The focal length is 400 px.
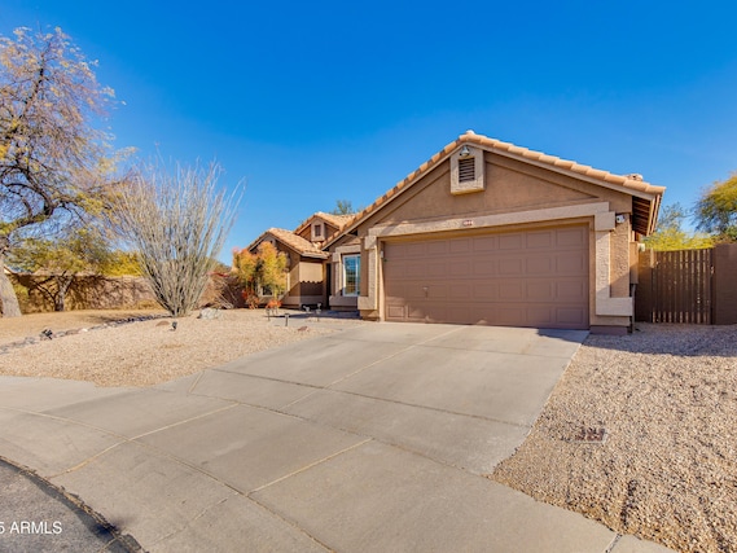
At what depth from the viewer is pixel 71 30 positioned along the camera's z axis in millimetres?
14814

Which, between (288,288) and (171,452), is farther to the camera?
(288,288)

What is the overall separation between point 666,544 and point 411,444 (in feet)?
6.85

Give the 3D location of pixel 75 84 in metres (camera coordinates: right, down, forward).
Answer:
(-11.04, -7.26, 15.48)

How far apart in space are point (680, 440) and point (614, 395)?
120 cm

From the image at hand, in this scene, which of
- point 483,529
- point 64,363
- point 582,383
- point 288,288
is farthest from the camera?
point 288,288

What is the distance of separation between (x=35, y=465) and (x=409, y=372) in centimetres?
441

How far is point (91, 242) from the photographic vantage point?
60.4 ft

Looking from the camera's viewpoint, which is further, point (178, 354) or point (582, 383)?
point (178, 354)

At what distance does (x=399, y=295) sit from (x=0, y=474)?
28.1 feet

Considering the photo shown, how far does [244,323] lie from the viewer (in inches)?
471

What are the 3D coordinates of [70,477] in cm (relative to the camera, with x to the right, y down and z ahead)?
(-270, 183, 373)

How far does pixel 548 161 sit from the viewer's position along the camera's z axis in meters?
8.66

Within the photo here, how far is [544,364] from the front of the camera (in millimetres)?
5934

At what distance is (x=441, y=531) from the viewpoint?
2.59m

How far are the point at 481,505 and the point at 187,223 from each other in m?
12.4

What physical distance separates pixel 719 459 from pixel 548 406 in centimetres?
164

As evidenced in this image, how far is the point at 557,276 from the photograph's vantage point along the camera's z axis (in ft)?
28.9

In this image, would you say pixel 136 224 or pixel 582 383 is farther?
pixel 136 224

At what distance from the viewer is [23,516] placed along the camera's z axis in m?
3.16

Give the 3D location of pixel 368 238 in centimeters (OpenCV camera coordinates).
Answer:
(2, -109, 1151)

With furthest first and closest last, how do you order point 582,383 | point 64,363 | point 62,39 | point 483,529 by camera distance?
1. point 62,39
2. point 64,363
3. point 582,383
4. point 483,529

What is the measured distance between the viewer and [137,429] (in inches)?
184
